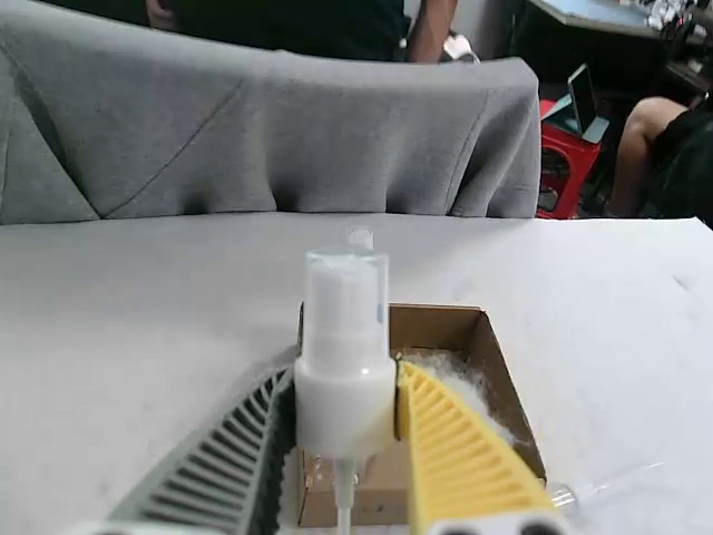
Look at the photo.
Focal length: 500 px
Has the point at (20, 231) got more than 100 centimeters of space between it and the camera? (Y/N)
N.
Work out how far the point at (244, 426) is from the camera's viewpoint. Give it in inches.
3.9 inches.
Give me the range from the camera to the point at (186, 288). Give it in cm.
45.2 centimeters.
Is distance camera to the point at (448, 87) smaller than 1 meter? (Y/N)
Y.
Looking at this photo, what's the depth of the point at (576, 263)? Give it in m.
0.575 meters.
